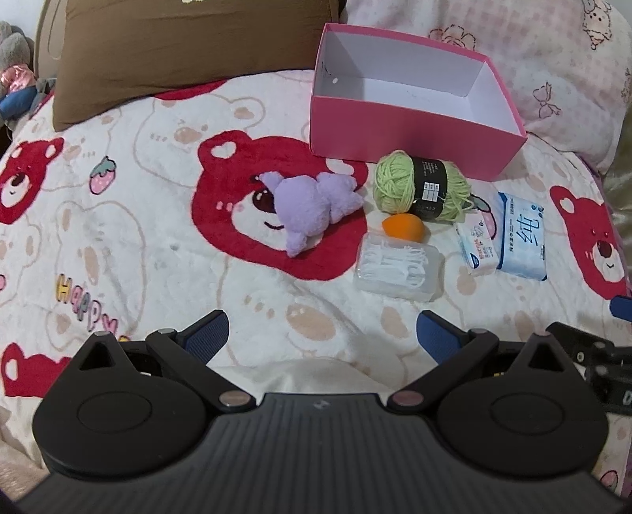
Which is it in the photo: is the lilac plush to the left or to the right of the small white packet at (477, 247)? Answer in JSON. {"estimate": "left"}
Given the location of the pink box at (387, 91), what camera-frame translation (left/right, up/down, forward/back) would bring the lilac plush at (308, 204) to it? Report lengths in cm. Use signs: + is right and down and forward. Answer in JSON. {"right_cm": 13.3, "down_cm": -22.2, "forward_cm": 12.3}
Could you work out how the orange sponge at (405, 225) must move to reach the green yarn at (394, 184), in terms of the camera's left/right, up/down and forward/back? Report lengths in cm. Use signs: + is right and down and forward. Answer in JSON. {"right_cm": -1.8, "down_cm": -4.6, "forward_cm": -1.9}
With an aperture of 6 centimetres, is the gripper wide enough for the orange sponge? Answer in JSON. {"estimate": true}
